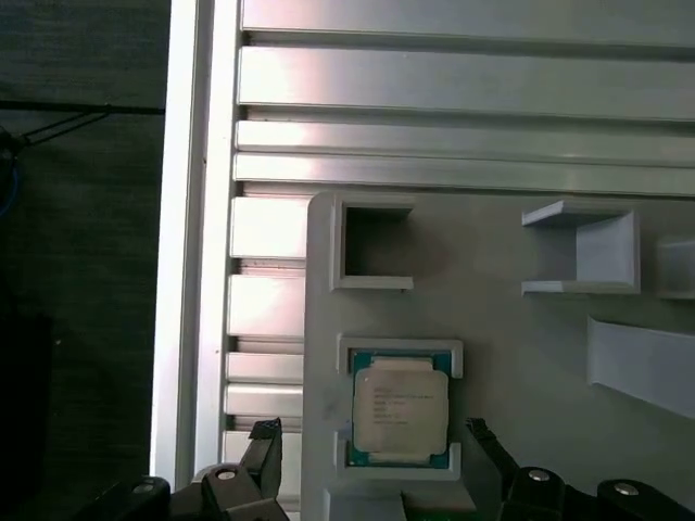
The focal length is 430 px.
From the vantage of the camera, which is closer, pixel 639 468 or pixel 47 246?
pixel 639 468

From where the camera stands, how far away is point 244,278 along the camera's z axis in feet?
0.72

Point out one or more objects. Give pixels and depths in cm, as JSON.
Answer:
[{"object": "cpu", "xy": [401, 407], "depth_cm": 19.7}]

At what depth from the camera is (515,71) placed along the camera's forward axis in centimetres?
22.4

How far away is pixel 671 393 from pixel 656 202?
105mm

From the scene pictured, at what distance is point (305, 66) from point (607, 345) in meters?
0.20

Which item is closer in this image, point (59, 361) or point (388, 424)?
point (388, 424)

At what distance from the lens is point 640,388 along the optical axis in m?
0.18

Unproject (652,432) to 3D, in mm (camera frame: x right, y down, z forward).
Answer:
(153, 84, 212)

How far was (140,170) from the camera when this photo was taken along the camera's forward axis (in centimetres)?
108.1

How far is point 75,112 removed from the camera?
0.92 metres

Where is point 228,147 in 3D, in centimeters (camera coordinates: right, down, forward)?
(-6.1, -6.1, 22.3)

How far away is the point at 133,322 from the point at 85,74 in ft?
2.14

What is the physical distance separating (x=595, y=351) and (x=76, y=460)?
121.7 cm

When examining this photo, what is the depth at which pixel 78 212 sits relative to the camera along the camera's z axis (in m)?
1.07

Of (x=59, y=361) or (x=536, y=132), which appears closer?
(x=536, y=132)

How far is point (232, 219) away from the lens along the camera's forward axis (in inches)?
8.78

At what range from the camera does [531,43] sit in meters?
0.23
